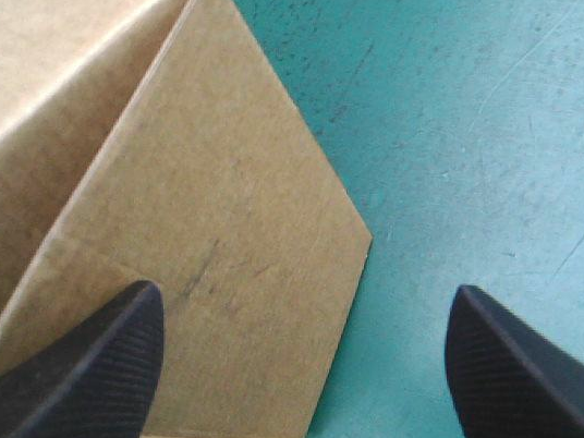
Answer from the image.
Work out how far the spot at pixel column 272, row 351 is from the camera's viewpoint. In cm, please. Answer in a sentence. Its depth is about 20.8 cm.
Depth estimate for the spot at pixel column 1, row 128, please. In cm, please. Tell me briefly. 8.8 cm or so.
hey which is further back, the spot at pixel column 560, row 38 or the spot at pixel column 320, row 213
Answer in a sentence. The spot at pixel column 560, row 38 is deeper.
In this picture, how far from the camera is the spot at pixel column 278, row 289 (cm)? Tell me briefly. Close to 19.4 cm.
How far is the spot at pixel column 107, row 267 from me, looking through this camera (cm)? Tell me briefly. Roughly 11.5 cm.
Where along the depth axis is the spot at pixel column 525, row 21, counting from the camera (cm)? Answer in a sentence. The camera is 27.8 cm from the spot at pixel column 525, row 21.
